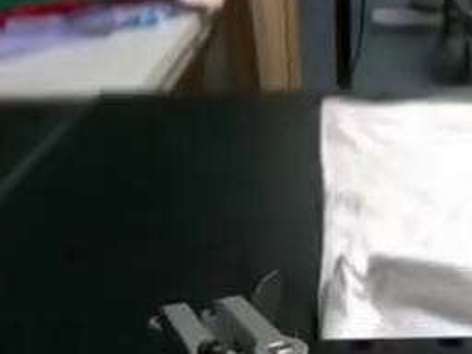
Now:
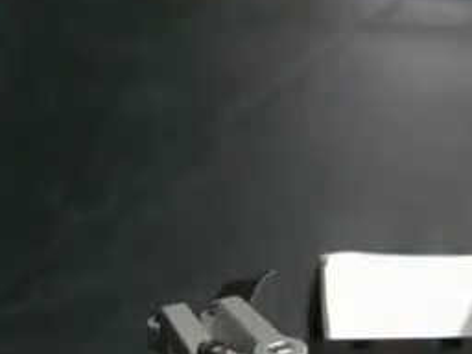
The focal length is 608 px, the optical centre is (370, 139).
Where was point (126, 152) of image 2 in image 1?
[188, 188]
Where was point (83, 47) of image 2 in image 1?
[157, 136]
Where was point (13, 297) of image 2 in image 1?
[117, 264]
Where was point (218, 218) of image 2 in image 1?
[252, 217]
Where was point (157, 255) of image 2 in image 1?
[211, 238]
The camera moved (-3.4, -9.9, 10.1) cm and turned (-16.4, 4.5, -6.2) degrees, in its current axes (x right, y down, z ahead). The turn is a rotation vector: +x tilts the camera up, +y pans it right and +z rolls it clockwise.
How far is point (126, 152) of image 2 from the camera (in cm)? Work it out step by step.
Same point in image 1: (188, 188)
Lens distortion: small
Without the rotation = (188, 188) rotated by (16.4, -4.5, 6.2) degrees = (135, -13)
Disparity in y = -13 - 152 = -165 px
Pixels from centre = -13 - 139 = -152 px
Depth = (focal length × move down - pixels from centre × move ahead) / disparity = (608 × (-9.9) - (-152) × 10.1) / (-165) = (-6019.2 - (-1535.2)) / (-165) = -4484 / (-165) = 27.2 cm
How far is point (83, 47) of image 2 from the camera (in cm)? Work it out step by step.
Same point in image 1: (157, 136)
Lens distortion: small
Without the rotation = (157, 136) rotated by (16.4, -4.5, 6.2) degrees = (101, -74)
Disparity in y = -74 - 47 = -121 px
Pixels from centre = -74 - 139 = -213 px
Depth = (focal length × move down - pixels from centre × move ahead) / disparity = (608 × (-9.9) - (-213) × 10.1) / (-121) = (-6019.2 - (-2151.3)) / (-121) = -3867.9 / (-121) = 32.0 cm
